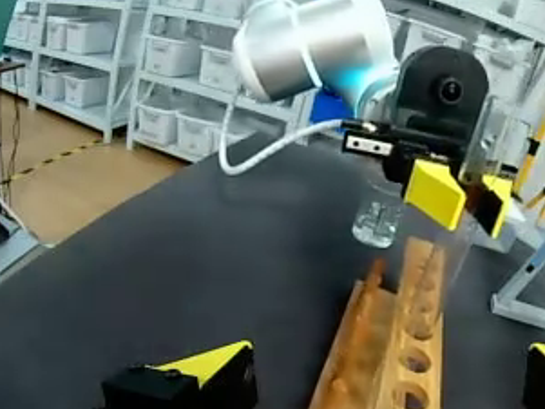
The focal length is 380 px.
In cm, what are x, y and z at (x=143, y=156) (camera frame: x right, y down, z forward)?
(-88.1, -31.4, 246.5)

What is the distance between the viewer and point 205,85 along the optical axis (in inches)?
85.75

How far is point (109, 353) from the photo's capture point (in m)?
0.269

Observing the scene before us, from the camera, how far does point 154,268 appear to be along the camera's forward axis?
1.233ft

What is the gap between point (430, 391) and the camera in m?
0.177

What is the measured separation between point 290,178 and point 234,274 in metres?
0.295

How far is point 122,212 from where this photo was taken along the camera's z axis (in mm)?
454

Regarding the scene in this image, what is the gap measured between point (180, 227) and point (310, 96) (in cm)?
161.6

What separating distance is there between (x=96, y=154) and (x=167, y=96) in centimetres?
63.1

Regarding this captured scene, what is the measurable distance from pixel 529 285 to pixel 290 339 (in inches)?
14.96

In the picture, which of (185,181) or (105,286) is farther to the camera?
(185,181)

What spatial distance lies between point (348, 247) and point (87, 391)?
353 millimetres

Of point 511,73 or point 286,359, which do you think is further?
point 511,73

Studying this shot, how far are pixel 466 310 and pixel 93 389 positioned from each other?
0.392m

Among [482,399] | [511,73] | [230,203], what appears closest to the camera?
[482,399]

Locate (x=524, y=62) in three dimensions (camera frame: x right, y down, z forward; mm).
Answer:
(1114, -691, 1401)

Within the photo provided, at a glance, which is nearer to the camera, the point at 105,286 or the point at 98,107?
the point at 105,286

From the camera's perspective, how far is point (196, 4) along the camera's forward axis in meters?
2.075

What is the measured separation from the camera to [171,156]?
2.551 metres

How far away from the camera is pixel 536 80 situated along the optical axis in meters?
1.640

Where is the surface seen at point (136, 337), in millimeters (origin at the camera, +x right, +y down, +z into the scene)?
(-119, 105, 291)

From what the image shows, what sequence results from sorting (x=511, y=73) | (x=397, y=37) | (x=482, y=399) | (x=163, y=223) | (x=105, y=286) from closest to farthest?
(x=482, y=399)
(x=105, y=286)
(x=163, y=223)
(x=511, y=73)
(x=397, y=37)

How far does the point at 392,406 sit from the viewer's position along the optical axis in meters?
0.168
